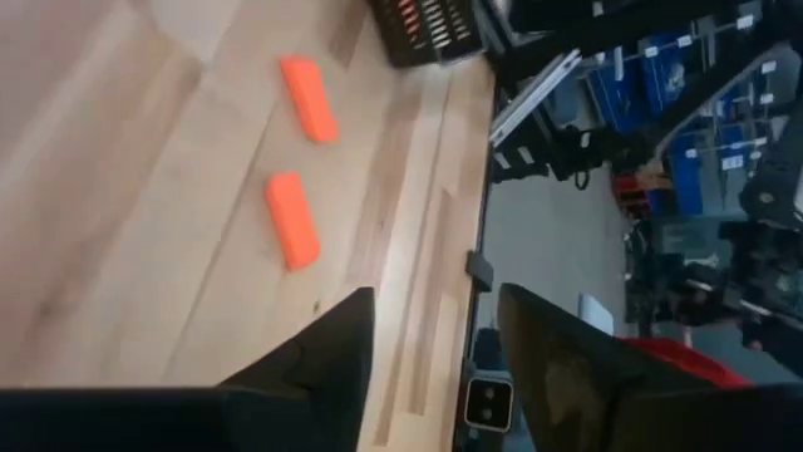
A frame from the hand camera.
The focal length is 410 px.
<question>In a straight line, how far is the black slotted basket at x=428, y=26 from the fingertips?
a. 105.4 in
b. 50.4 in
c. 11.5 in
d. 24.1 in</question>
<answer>c</answer>
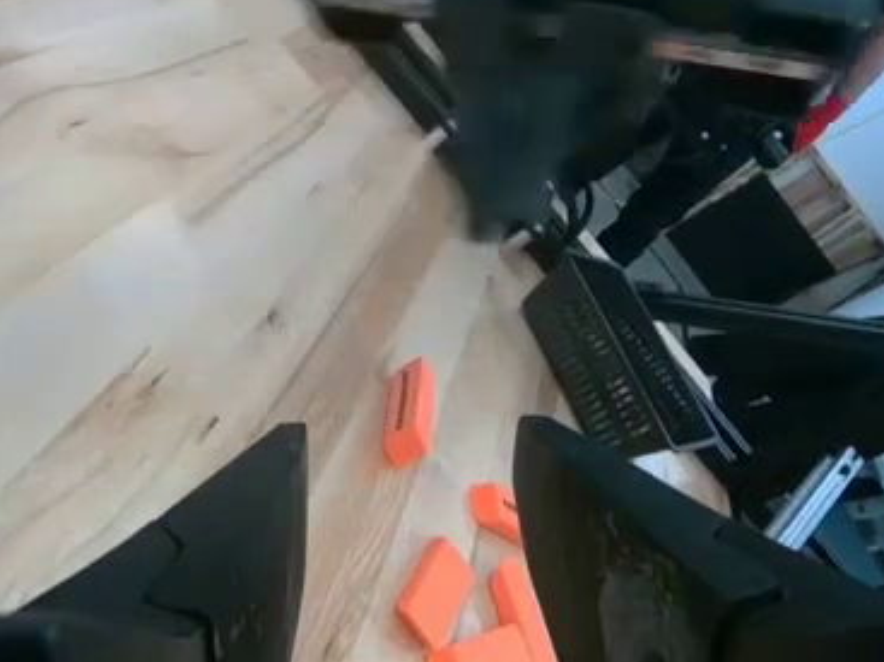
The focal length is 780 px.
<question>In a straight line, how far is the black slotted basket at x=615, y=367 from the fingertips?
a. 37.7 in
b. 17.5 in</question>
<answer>b</answer>
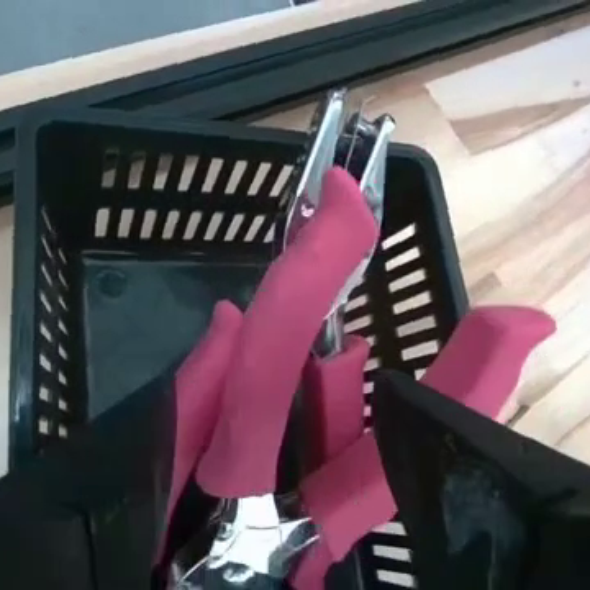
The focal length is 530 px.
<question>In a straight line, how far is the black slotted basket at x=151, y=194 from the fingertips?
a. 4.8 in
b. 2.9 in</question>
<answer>b</answer>
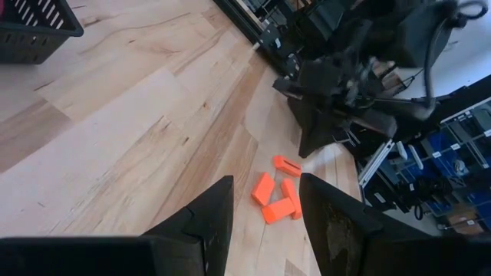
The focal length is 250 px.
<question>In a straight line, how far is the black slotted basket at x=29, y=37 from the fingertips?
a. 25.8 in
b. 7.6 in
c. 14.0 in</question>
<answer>b</answer>
